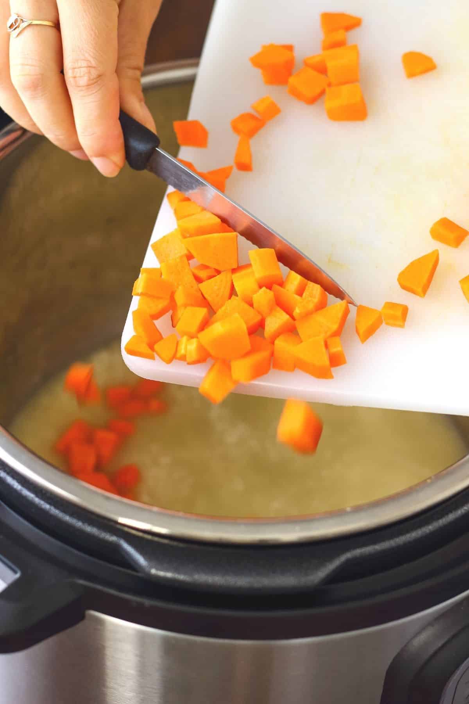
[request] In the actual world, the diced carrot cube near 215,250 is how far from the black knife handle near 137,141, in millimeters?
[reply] About 52 mm apart.
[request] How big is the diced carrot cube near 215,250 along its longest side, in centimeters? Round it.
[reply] My estimate is 2 cm.
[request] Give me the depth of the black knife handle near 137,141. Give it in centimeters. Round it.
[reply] Somewhere near 42 cm.
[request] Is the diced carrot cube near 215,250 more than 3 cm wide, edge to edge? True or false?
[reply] false
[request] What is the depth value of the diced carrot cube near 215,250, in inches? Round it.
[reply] 17 in.
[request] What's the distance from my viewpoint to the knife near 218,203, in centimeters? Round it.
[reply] Approximately 44 cm.
